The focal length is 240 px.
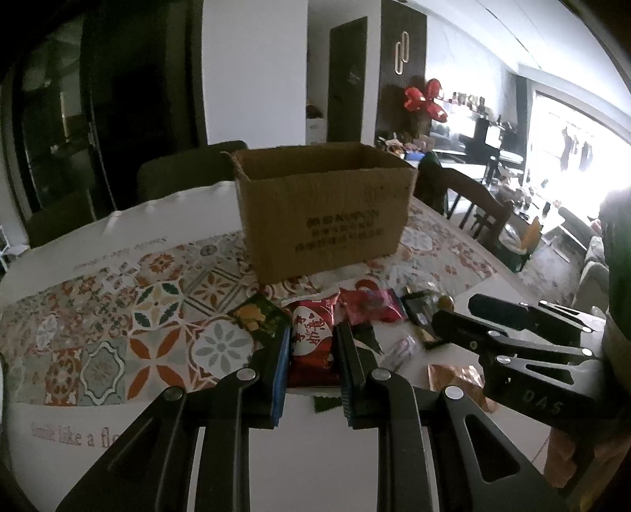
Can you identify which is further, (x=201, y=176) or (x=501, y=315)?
(x=201, y=176)

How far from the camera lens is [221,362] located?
0.240 m

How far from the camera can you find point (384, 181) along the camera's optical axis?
0.932 feet

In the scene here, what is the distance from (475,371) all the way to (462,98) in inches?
142.09

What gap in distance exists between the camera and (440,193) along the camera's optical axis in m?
0.691

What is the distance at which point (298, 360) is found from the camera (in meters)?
0.105

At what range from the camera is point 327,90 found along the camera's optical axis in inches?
113.03

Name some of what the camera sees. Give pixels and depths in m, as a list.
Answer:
- open-topped cardboard box (323, 208): 0.282 m
- pink-red packet (370, 307): 0.284 m
- green packet (258, 318): 0.273 m
- tile-patterned cloth (118, 314): 0.275 m
- red-and-white packet (314, 334): 0.115 m

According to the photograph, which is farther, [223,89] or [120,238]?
[223,89]

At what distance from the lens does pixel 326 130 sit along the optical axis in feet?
10.702

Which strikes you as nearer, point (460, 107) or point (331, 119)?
point (460, 107)

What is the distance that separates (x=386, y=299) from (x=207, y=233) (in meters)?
0.345

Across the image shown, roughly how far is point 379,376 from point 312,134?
3.783 meters

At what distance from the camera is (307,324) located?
0.388 feet

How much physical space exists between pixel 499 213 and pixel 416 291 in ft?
1.430

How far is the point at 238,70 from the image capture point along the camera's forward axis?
950mm

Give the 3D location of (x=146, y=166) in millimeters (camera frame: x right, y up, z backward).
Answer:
(-495, 302, -551)

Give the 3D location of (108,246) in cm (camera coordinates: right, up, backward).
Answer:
(-46.8, 4.8, -40.8)
